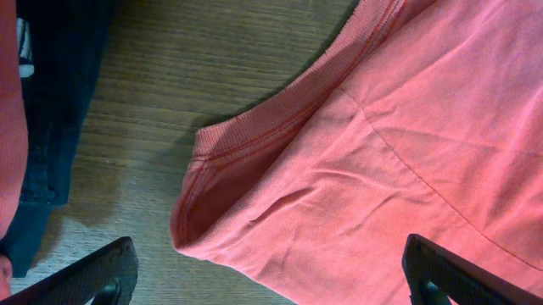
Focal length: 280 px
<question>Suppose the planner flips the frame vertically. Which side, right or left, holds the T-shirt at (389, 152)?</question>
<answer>right</answer>
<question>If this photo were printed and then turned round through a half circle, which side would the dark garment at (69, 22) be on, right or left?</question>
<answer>right</answer>
